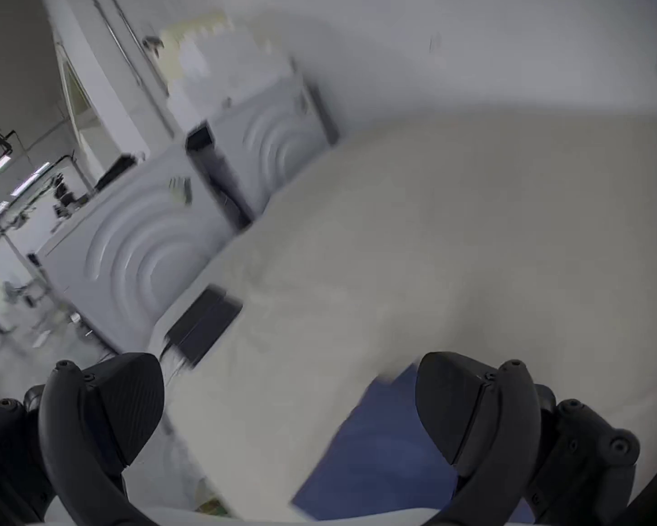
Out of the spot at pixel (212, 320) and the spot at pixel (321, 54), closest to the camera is the spot at pixel (212, 320).
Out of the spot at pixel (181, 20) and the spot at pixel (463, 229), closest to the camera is the spot at pixel (463, 229).
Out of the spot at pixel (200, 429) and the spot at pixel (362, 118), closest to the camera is the spot at pixel (200, 429).
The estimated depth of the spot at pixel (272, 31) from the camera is 35.9 in.
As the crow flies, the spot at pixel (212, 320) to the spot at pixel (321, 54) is 46.9 in.
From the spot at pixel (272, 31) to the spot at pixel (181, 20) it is 33.4 in.
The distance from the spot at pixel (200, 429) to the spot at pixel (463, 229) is 21.2 in.
